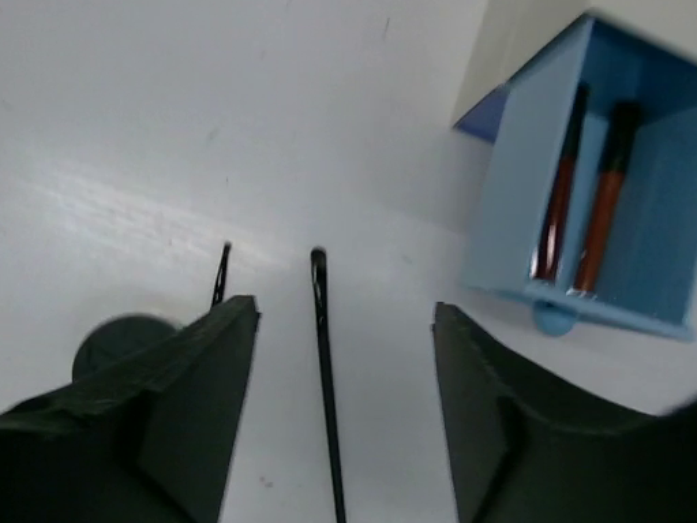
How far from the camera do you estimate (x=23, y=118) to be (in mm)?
312

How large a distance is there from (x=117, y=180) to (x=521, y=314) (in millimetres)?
266

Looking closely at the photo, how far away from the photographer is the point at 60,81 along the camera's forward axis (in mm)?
317

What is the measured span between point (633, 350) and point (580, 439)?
1.190 ft

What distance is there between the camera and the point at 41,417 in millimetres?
66

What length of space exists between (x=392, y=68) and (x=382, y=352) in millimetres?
183

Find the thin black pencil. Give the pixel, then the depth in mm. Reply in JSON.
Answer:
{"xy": [329, 398], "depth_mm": 327}

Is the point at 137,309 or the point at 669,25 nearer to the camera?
the point at 669,25

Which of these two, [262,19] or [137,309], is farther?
[262,19]

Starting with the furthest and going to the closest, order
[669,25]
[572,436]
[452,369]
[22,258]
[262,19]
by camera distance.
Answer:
1. [262,19]
2. [22,258]
3. [669,25]
4. [452,369]
5. [572,436]

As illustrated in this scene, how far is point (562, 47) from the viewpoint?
0.707ft

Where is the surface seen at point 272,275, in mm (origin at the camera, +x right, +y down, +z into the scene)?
(-46, 8, 329)

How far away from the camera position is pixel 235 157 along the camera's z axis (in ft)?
1.080

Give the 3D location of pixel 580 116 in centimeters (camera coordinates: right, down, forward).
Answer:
(11.4, -7.1, 25.9)

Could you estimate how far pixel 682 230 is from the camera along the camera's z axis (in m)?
0.219

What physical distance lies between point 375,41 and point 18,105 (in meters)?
0.219

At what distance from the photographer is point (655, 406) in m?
0.363

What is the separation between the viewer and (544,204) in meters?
0.196
